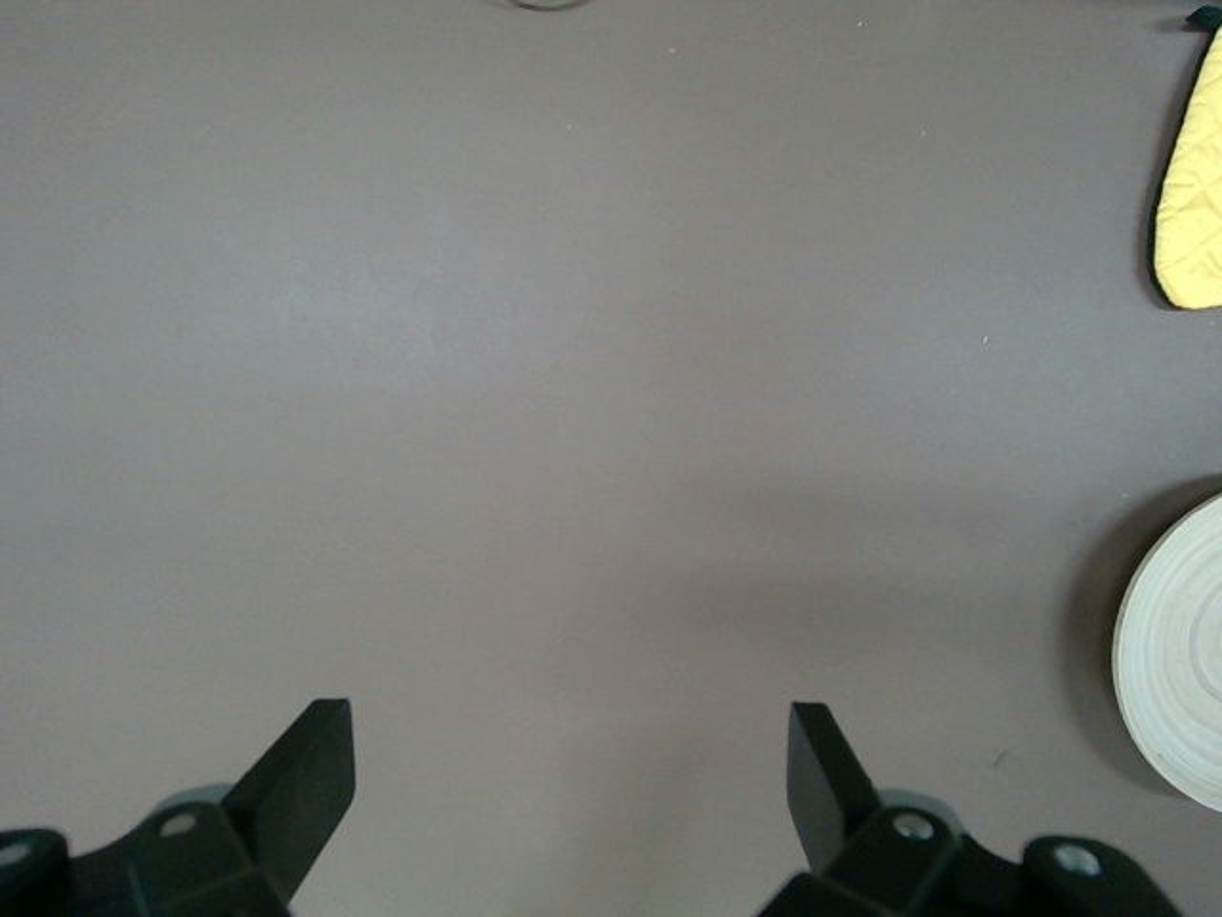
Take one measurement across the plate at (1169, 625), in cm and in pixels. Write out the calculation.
True size ~ 21.6 cm
Opposite edges: (1167, 532), (1167, 780)
Size in the image = 780 - 532 = 248 px
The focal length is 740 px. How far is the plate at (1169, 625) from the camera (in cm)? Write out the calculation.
Depth = focal length * true size / size in the image = 740 * 21.6 / 248 = 64.5 cm
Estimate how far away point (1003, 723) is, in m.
0.67
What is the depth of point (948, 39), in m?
0.60
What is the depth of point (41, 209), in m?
0.61
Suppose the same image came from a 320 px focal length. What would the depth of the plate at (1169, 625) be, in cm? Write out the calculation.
Depth = focal length * true size / size in the image = 320 * 21.6 / 248 = 27.9 cm
